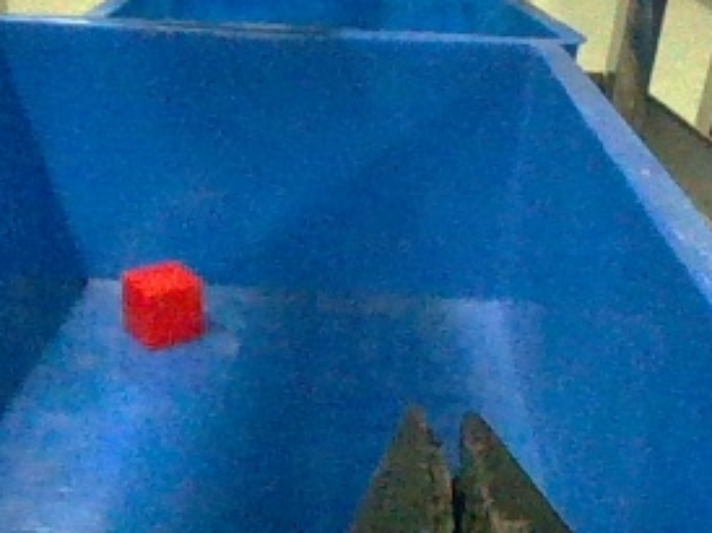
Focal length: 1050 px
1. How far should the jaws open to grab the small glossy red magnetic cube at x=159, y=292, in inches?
Maybe 1.8 inches.
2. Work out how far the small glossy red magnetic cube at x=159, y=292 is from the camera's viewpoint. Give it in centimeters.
I'd say 58.4 centimeters.
